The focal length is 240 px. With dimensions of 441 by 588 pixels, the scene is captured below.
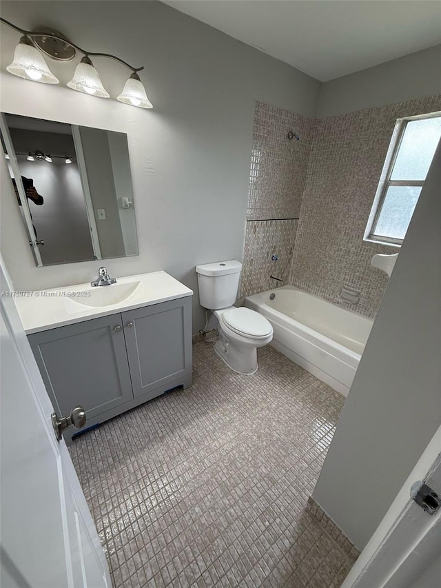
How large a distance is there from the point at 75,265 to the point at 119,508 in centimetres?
139

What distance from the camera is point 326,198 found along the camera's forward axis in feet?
7.86

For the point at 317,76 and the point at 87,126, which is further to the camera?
the point at 317,76

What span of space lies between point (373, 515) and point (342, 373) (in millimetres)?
1038

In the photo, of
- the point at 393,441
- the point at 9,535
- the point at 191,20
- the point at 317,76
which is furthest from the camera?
the point at 317,76

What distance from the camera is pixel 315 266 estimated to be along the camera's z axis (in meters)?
2.64

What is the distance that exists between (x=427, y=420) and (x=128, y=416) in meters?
1.61

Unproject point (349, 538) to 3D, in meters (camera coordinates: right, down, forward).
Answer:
(0.56, 1.05, 1.03)

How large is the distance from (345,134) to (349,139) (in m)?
0.06

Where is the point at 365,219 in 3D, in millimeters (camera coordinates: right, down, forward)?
(1317, -676, 2164)

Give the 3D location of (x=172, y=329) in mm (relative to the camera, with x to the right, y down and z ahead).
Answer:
(-318, 233, 1582)

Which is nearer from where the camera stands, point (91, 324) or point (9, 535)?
point (9, 535)

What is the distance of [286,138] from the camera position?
221 centimetres

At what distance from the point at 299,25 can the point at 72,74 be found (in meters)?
1.42

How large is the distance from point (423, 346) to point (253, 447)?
1.19m

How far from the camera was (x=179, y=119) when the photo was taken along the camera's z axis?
166cm

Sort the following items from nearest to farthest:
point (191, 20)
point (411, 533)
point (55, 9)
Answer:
1. point (411, 533)
2. point (55, 9)
3. point (191, 20)

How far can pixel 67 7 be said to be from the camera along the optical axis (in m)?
1.17

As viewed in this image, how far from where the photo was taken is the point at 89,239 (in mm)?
1572

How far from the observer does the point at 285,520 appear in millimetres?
1145

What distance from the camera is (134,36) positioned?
1364 millimetres

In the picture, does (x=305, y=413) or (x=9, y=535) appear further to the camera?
(x=305, y=413)

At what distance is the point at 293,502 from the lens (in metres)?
1.21
